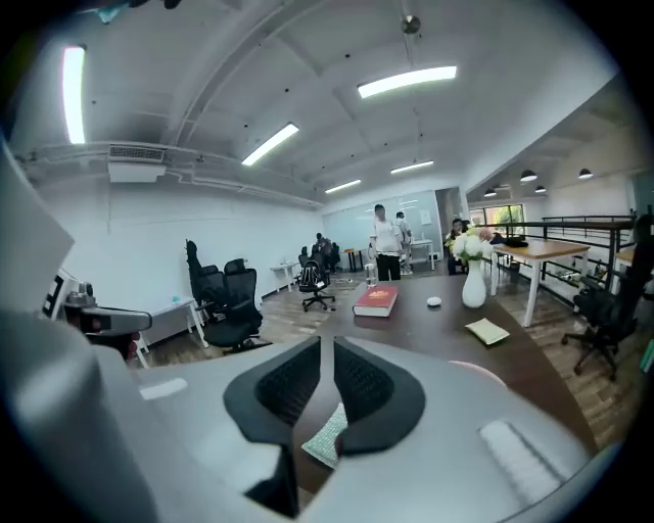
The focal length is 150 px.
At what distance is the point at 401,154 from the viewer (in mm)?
3791

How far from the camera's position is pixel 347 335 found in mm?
558

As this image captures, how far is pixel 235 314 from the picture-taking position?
4.840ft

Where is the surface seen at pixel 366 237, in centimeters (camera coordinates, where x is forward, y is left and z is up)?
(525.5, -135.8, 91.0)

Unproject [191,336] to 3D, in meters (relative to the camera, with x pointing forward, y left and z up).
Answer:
(2.016, 2.344, -1.263)

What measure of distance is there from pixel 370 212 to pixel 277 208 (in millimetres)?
3065

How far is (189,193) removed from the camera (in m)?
2.374

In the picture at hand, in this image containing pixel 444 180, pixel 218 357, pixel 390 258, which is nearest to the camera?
pixel 218 357

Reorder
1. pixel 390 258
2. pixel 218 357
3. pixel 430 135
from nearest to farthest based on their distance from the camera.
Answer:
pixel 218 357
pixel 390 258
pixel 430 135

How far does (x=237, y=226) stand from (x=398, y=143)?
15.525 ft

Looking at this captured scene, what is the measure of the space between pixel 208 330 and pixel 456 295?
6.859 ft

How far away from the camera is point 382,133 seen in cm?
300.2

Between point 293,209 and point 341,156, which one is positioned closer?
point 341,156

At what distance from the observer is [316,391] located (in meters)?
0.325

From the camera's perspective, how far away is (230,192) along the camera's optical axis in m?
3.161

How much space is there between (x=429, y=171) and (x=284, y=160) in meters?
4.394

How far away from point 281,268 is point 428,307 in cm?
373.7

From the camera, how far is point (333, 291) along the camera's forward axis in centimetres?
341.6

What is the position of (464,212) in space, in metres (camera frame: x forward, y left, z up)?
(3.743, -4.248, 1.572)

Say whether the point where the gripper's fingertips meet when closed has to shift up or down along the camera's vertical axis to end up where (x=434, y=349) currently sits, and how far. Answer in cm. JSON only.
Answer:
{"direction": "down", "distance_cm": 20.0}

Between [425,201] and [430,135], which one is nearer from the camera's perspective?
[430,135]

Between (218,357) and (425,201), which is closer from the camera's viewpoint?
(218,357)

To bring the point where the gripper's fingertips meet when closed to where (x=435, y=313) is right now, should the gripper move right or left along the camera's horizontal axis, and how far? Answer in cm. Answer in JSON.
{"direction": "right", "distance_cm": 45.8}

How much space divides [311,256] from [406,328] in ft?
8.189

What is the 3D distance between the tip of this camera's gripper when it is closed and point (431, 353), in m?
0.443

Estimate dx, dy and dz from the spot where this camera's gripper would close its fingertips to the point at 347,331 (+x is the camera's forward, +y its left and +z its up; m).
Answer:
(0.480, -0.089, -0.218)

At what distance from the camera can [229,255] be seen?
3.083m
